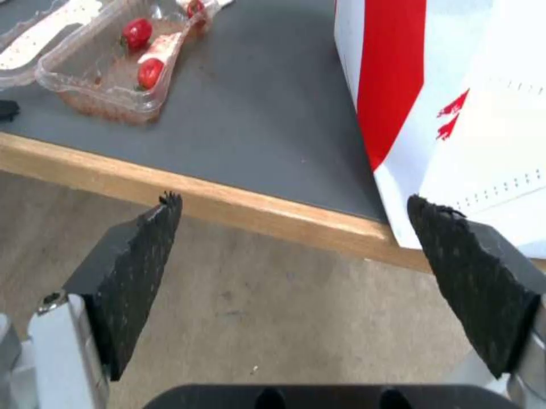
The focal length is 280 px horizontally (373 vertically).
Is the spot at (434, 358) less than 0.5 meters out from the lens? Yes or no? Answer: no
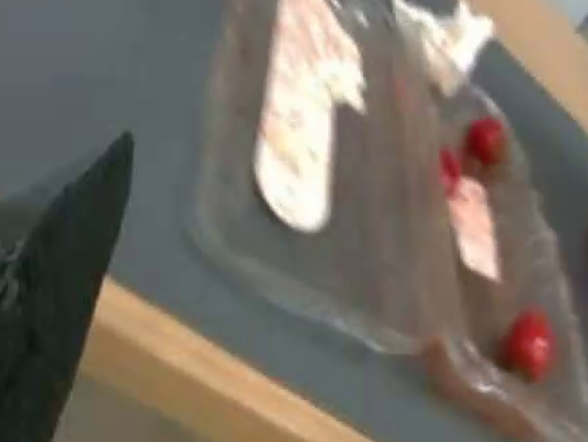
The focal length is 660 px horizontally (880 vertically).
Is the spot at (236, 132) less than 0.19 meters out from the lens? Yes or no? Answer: no
